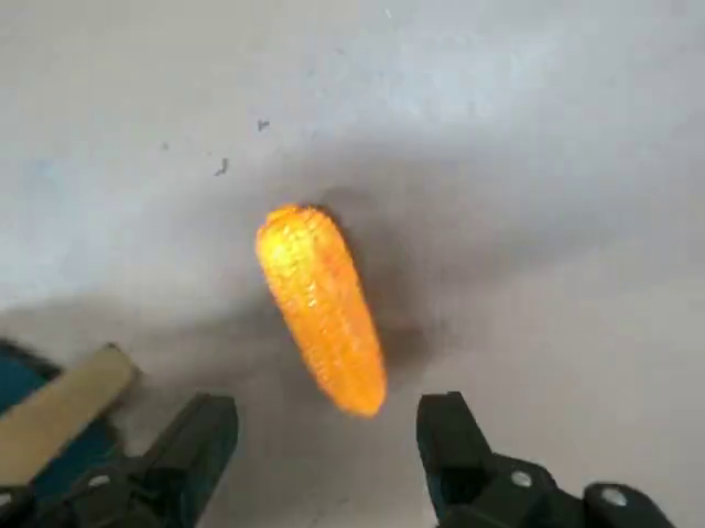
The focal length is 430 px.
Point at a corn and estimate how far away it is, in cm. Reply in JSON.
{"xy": [302, 252], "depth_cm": 21.3}
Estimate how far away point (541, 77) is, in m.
0.217
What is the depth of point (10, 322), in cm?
29.8
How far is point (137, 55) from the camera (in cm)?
23.7
